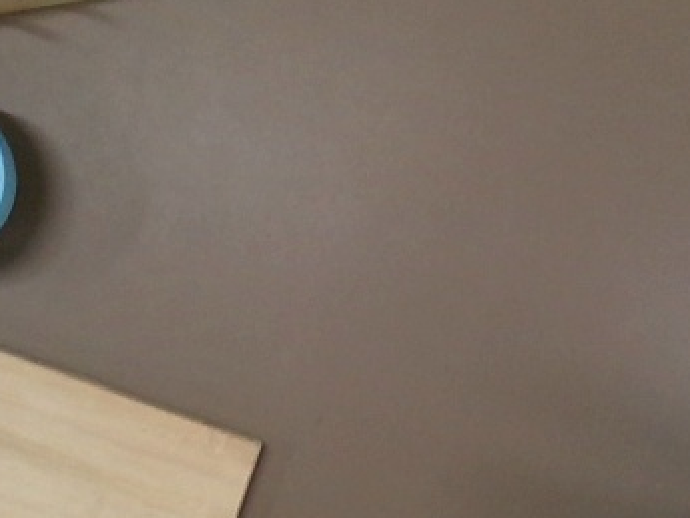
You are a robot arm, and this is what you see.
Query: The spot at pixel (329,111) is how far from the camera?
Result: 60.8 centimeters
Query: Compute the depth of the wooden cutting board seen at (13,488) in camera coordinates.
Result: 61.7 centimeters
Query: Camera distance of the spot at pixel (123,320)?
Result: 62.2 centimeters
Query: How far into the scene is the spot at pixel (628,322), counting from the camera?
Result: 58.0 centimeters
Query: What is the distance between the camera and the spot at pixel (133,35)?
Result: 62.6 centimeters
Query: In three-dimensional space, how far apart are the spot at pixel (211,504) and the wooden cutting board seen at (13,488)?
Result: 15.2 centimeters
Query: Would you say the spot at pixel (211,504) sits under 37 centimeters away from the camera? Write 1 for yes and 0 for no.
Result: 0
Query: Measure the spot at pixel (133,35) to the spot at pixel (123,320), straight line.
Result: 22.0 centimeters
